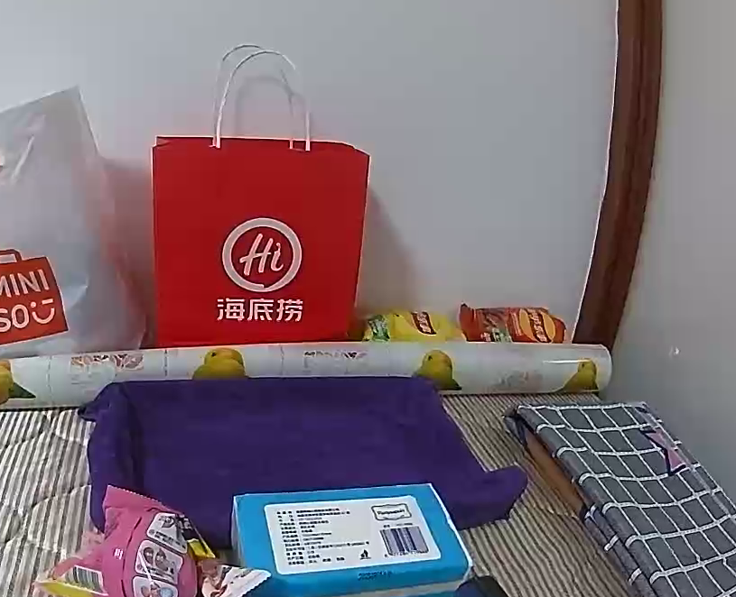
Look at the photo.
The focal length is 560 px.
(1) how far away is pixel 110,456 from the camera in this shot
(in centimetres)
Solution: 40.1cm
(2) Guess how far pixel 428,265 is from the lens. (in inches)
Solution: 31.6in
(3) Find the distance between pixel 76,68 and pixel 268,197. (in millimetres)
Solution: 286mm
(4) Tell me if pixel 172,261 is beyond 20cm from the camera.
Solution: Yes
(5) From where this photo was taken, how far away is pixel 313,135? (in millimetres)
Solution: 684mm
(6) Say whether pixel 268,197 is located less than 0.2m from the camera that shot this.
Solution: No
